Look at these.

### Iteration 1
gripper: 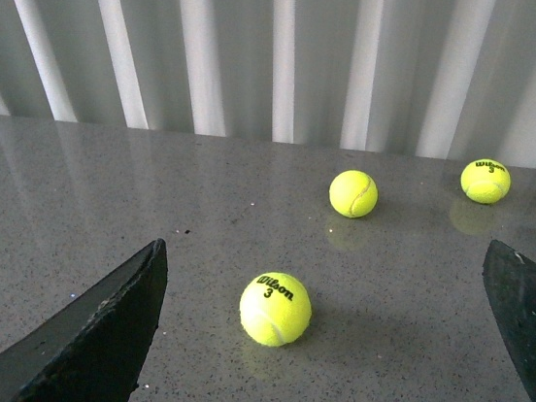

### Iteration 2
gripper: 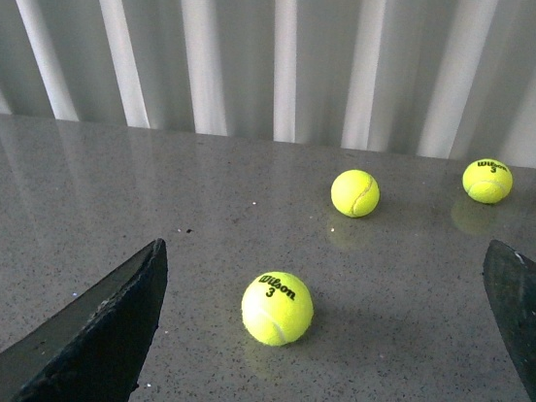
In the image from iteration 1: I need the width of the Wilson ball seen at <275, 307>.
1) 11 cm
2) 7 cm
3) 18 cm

2)

